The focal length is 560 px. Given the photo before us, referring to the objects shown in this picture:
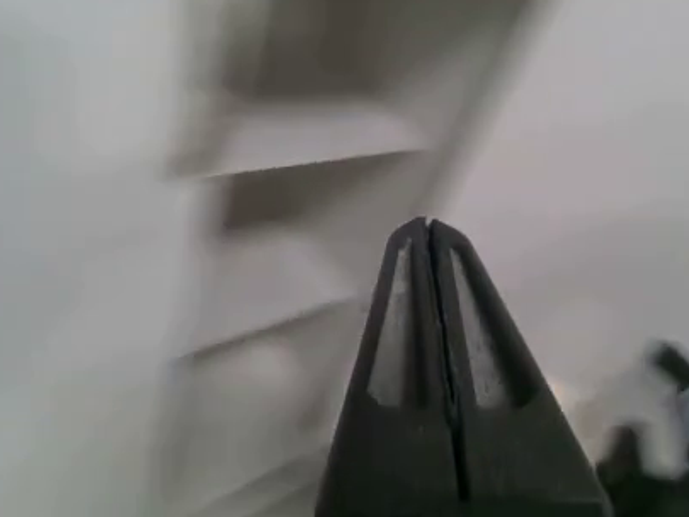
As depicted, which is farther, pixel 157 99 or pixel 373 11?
pixel 373 11

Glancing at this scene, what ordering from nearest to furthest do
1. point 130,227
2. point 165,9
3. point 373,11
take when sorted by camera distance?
point 165,9 → point 130,227 → point 373,11

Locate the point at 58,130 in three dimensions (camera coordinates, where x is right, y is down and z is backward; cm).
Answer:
(-13.5, -6.1, -26.9)

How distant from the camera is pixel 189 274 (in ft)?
1.22

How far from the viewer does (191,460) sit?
1.718ft

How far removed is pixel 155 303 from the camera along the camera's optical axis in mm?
370

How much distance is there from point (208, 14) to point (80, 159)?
97 mm

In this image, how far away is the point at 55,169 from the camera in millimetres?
279

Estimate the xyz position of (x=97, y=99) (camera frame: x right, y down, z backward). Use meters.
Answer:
(-0.119, -0.077, -0.274)

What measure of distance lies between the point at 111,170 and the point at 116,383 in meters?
0.16

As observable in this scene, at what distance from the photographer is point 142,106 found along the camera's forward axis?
0.29 metres

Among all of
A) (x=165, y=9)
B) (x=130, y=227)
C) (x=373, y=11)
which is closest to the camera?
(x=165, y=9)

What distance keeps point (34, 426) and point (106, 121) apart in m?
0.21

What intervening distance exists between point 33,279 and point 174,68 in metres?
0.14

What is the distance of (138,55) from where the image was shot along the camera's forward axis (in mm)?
275

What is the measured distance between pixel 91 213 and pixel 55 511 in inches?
10.24

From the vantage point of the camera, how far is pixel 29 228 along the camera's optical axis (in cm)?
28.7

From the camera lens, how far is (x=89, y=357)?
360mm

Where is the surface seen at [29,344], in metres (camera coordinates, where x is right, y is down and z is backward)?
(-0.180, 0.049, -0.325)

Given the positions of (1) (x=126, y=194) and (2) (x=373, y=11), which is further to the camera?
(2) (x=373, y=11)

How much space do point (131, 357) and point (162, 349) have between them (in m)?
0.02

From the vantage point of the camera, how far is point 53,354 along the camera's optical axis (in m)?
0.34

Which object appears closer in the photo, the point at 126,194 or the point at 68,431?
the point at 126,194
